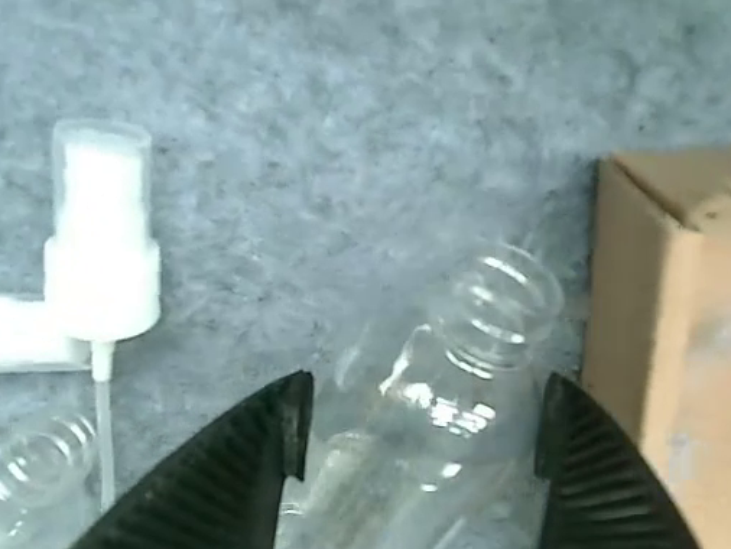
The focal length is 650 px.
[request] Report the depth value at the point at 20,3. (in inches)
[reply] 4.9 in
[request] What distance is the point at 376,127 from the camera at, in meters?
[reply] 0.132 m
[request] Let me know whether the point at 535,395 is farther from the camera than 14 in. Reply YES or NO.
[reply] NO
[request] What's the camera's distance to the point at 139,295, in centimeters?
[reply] 13.4 cm
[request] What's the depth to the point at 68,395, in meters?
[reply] 0.164 m
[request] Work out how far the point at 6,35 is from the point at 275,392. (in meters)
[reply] 0.088 m
